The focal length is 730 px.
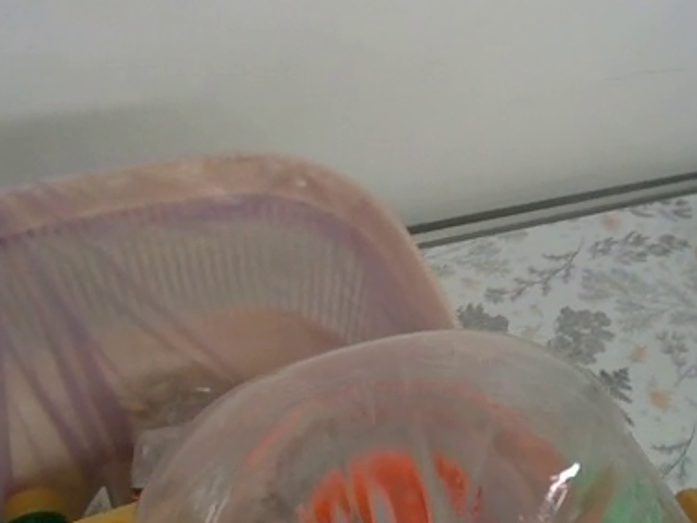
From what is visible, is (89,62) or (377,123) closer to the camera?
(89,62)

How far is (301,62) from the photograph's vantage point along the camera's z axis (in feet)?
1.795

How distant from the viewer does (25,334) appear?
0.366m

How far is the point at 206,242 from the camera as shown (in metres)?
0.348

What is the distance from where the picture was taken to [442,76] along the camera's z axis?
596 millimetres

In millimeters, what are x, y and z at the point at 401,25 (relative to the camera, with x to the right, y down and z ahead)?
(40, -177, 545)

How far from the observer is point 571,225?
708 millimetres

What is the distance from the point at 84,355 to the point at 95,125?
0.218 meters

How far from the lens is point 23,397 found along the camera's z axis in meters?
0.388

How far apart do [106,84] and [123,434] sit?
240 mm

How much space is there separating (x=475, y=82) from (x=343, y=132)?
0.120 meters

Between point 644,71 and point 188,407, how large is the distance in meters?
0.510

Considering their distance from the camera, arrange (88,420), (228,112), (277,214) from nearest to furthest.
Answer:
(277,214) < (88,420) < (228,112)

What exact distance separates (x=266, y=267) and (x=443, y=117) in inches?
12.75

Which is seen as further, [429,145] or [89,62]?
[429,145]

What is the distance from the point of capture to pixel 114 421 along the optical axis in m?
0.430

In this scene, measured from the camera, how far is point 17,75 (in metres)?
0.498

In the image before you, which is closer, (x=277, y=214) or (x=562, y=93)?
(x=277, y=214)

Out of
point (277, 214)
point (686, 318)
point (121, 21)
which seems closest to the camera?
point (277, 214)

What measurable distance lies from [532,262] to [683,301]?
0.145m

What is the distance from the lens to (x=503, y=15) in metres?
0.565

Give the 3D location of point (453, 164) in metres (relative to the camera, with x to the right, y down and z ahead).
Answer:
(0.100, -0.092, 0.685)

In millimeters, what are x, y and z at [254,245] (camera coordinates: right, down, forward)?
(-43, -7, 351)
